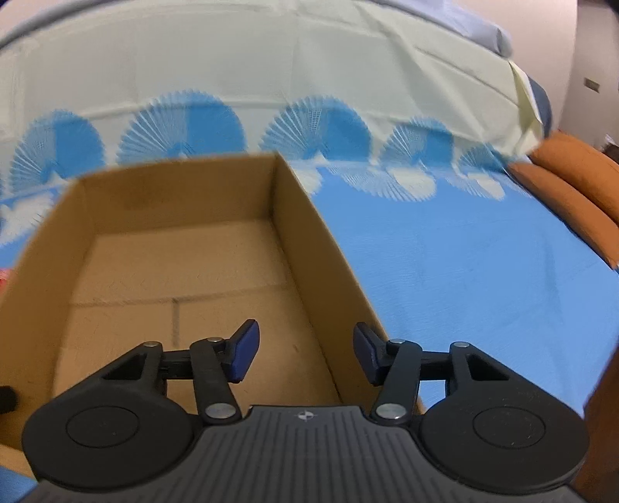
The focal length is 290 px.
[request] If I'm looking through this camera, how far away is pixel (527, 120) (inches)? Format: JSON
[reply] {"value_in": 29.2}
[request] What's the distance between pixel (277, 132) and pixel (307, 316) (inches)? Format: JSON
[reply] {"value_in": 17.4}
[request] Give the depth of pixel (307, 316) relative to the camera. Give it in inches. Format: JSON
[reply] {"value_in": 10.7}
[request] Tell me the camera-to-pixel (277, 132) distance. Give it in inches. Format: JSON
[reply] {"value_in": 22.2}
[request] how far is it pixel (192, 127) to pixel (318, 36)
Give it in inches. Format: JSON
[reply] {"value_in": 13.1}
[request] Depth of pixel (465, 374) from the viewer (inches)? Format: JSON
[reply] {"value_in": 2.6}
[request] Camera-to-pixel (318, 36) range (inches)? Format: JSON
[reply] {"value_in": 19.1}
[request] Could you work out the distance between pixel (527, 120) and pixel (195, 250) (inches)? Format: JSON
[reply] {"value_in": 45.4}
